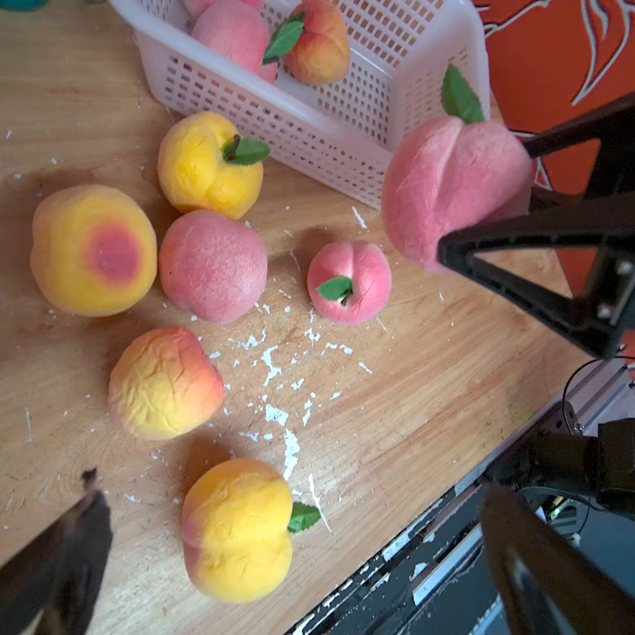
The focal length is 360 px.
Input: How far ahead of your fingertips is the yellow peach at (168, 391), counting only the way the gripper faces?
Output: Roughly 10.8 cm ahead of the tips.
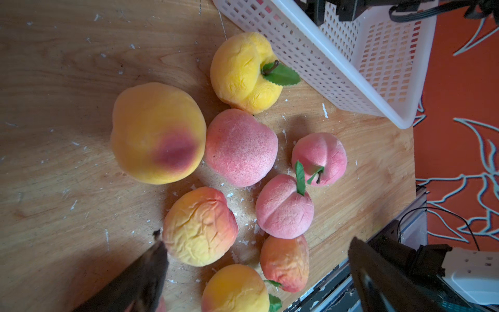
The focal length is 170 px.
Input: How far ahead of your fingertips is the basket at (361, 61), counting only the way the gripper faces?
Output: Roughly 31.4 cm ahead of the tips.
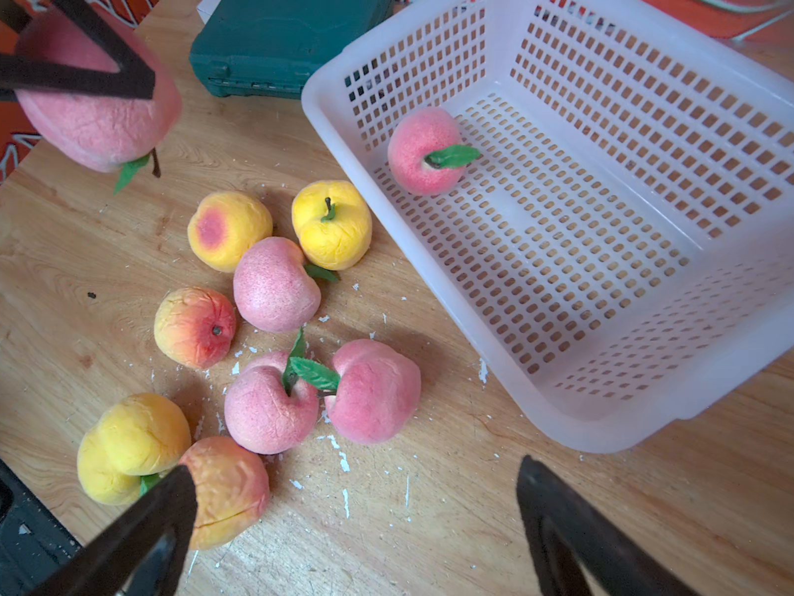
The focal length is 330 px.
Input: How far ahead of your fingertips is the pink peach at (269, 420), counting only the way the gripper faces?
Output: Roughly 11.5 cm ahead of the tips.
